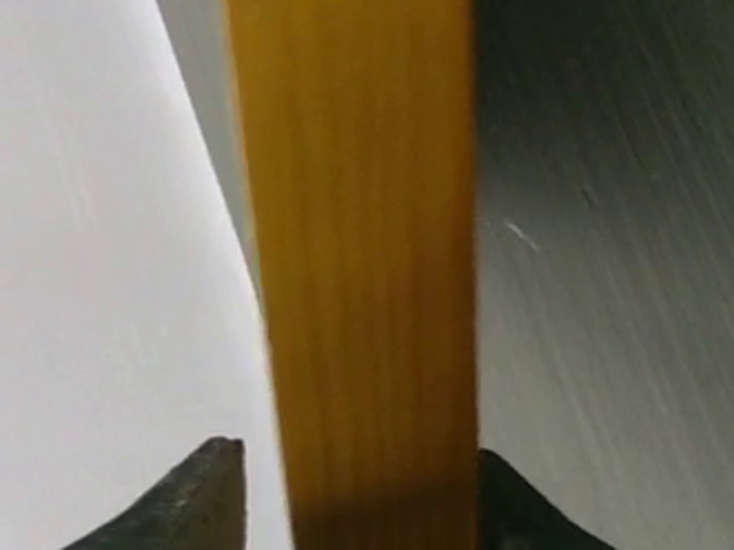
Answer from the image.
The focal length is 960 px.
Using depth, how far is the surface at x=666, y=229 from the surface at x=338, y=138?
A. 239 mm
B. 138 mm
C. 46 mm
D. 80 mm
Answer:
A.
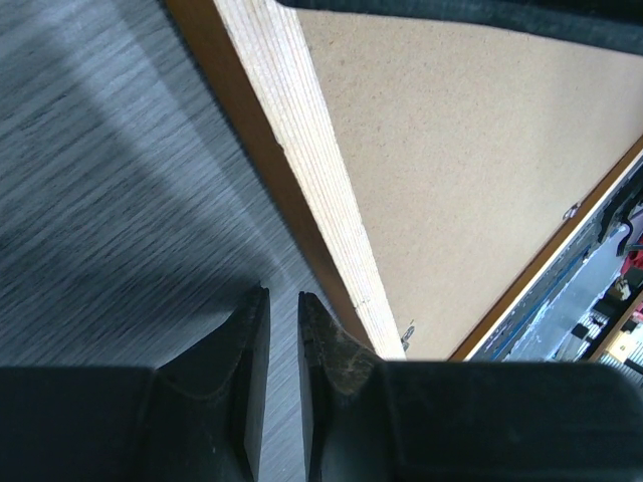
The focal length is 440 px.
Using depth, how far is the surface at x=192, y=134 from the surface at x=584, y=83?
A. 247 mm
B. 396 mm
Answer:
A.
